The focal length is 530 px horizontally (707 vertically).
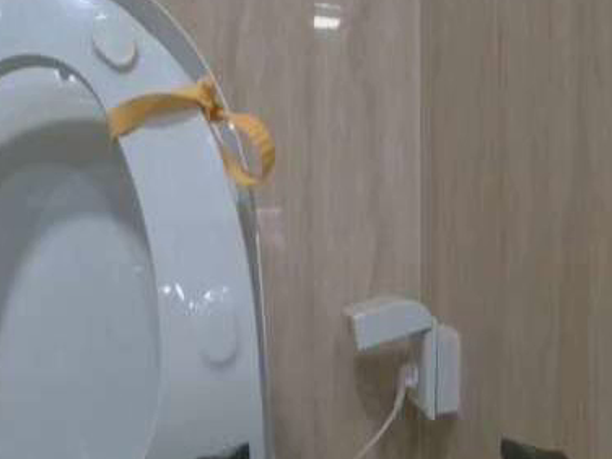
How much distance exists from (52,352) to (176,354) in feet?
0.51

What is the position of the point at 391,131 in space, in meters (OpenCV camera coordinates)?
(0.140, -0.117, 0.850)

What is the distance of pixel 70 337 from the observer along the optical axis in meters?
0.51

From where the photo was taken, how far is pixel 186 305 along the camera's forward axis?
0.44 meters

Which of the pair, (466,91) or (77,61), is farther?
(466,91)

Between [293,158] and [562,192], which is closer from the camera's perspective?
[562,192]

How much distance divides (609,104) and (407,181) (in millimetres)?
389

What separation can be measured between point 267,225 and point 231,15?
24.5 cm

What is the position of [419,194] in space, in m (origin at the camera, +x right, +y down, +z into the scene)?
(0.185, -0.041, 0.842)

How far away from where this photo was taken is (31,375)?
50.3cm

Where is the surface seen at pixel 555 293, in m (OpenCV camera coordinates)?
(0.271, 0.051, 0.544)

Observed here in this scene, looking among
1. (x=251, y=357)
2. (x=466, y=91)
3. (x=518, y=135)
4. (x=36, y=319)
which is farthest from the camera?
(x=466, y=91)

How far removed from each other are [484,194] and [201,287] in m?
0.43

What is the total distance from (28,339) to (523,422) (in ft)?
1.75

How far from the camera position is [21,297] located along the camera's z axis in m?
0.52

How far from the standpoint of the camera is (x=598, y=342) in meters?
0.47

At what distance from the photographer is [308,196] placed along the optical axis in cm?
82.6

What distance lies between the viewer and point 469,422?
73.5 centimetres

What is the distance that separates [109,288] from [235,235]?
154 mm

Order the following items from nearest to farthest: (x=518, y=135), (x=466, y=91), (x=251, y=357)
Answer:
(x=251, y=357)
(x=518, y=135)
(x=466, y=91)

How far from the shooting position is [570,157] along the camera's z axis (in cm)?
52.6

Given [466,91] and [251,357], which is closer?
[251,357]

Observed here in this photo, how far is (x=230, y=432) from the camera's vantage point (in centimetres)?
40.1
